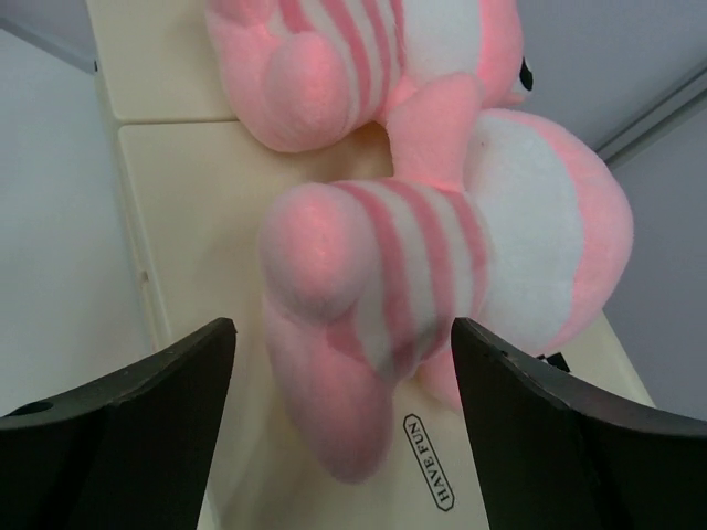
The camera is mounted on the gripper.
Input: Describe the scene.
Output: Two pink and white striped plush toys lie on a cream surface marked "HAVE FUN". Two dark gripper fingers reach in from the bottom of the view, open around the lower toy. The background is plain and greyish.
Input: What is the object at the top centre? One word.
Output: Toy
Input: Compared with the point at column 433, row 262, is the point seen at column 189, row 199 closer to the camera?
Output: no
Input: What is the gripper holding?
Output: Nothing clearly; its jaws look open
Input: Quick one: the shelved pink toy seen at column 442, row 254 or the point at column 494, row 504, which is farther out from the camera?
Output: I think the shelved pink toy seen at column 442, row 254.
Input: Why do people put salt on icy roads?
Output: Salt lowers the freezing point of water, which helps the ice melt.
Input: Depth reading at the point at column 20, row 427? (Unit: millimeters)
Output: 57mm from the camera.
